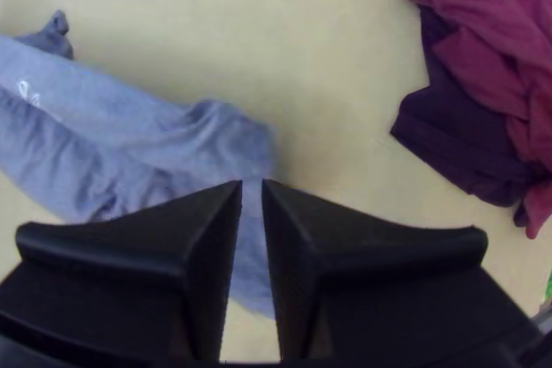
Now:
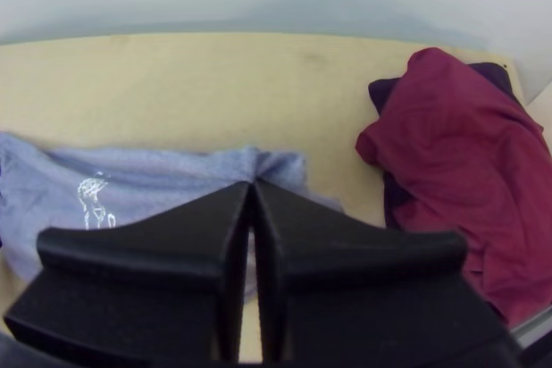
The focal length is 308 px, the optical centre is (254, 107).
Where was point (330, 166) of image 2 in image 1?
[365, 0]
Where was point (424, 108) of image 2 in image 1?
out of view
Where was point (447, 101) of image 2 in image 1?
out of view
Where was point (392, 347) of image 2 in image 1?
on the gripper
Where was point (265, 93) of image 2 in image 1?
out of view
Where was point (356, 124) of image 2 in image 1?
out of view
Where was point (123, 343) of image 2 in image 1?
on the gripper
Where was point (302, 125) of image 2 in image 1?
out of view
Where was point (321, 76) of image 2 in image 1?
out of view
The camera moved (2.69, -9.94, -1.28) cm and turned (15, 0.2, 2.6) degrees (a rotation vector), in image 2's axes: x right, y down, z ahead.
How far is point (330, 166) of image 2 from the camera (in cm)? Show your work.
In image 1: (365, 0)
Lens distortion: too large to triangulate
Depth by eye ≈ 31.6 cm
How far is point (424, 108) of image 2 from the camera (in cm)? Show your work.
In image 1: out of view, so can't triangulate
Depth by eye ≈ 25.7 cm
